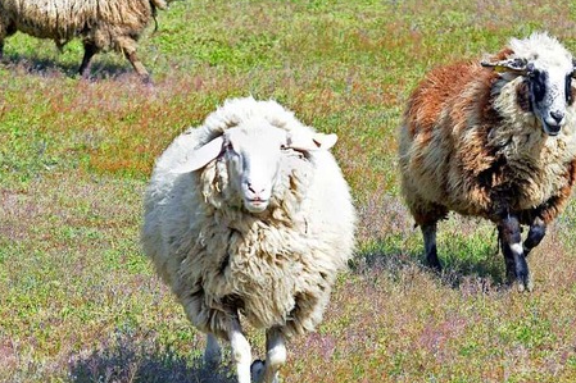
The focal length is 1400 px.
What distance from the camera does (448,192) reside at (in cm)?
1018

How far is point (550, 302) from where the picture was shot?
9285 millimetres

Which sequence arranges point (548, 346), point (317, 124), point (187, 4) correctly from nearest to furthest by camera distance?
point (548, 346), point (317, 124), point (187, 4)

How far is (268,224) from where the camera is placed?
6.89 meters

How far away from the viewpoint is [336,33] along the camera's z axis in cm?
1974

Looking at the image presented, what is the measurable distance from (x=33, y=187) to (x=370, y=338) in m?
5.36

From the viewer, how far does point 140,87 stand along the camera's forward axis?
16430mm

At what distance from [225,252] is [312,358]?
47.0 inches

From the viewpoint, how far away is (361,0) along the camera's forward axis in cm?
2206

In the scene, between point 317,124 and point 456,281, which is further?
point 317,124

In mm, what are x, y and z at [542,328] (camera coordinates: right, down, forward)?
(1576, 852, 8669)

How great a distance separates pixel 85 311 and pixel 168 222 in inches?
71.5

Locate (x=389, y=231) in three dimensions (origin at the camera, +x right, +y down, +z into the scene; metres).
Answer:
(0.85, 0.33, 11.74)

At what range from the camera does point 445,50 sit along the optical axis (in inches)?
744

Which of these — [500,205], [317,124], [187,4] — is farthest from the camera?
[187,4]

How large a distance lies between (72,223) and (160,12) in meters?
9.72

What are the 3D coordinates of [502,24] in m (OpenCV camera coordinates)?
(3.16, -2.46, 20.53)

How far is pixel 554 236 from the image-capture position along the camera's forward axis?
36.7ft

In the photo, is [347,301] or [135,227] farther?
[135,227]

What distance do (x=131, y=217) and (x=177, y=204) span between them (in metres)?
4.61

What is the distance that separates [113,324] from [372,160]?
5853 millimetres

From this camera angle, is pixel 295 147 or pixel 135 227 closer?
pixel 295 147

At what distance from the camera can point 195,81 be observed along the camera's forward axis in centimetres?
1693
